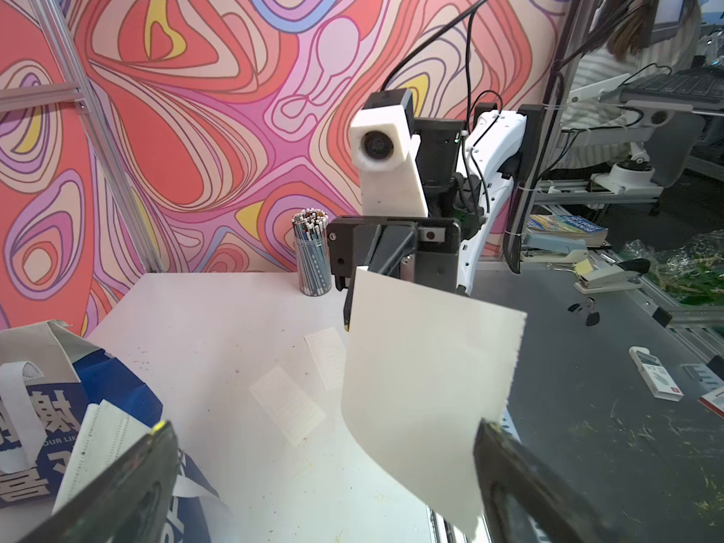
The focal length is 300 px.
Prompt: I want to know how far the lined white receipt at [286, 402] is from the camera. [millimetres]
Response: 533

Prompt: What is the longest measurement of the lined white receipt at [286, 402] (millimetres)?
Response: 132

